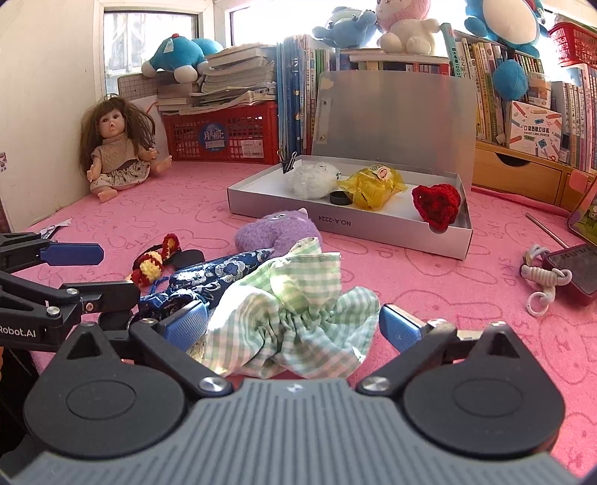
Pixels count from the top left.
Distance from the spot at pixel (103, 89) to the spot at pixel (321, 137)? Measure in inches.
22.5

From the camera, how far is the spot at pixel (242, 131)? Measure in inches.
24.1

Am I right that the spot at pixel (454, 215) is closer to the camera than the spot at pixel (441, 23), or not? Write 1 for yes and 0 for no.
1

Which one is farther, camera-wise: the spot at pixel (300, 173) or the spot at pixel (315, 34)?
spot at pixel (315, 34)

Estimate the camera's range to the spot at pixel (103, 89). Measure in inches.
19.8

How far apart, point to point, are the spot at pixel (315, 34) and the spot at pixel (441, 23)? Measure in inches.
10.9

